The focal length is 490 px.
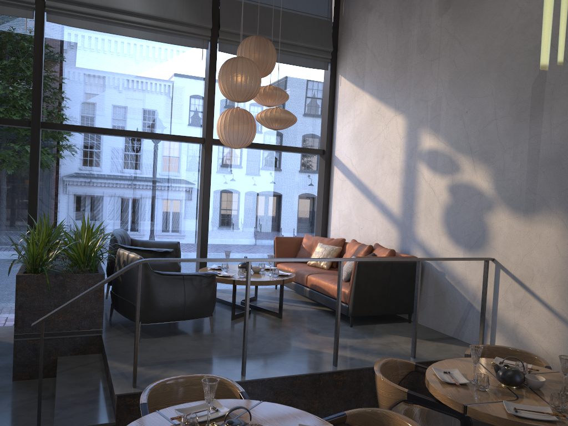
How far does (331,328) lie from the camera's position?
16.4 ft

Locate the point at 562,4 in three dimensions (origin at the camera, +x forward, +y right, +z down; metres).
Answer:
(3.35, 1.89, -1.42)

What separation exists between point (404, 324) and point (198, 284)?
2.33 m

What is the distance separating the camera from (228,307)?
224 inches

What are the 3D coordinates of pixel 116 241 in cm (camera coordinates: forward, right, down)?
(543, -185, 31)

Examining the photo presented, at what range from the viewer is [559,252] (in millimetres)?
3890

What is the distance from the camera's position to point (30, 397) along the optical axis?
3842 millimetres

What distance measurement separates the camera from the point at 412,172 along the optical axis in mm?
5574

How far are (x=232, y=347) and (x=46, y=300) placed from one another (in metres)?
1.64

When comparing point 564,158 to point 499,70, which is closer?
point 564,158

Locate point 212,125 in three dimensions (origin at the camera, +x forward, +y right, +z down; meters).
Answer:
(6.56, -0.95, -1.17)

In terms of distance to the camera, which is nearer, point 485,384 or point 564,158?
point 485,384

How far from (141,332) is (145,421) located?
2260 mm

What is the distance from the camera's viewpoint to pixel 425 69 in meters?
5.44

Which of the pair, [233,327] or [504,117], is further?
[233,327]

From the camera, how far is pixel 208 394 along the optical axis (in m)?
2.27

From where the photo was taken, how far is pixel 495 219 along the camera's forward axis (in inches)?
177

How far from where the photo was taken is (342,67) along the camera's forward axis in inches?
280

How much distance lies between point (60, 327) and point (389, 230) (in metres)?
3.70

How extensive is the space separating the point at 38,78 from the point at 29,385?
11.4 ft

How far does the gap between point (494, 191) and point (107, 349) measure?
143 inches

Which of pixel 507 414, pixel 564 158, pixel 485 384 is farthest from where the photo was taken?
pixel 564 158

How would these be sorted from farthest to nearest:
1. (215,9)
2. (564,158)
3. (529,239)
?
(215,9), (529,239), (564,158)
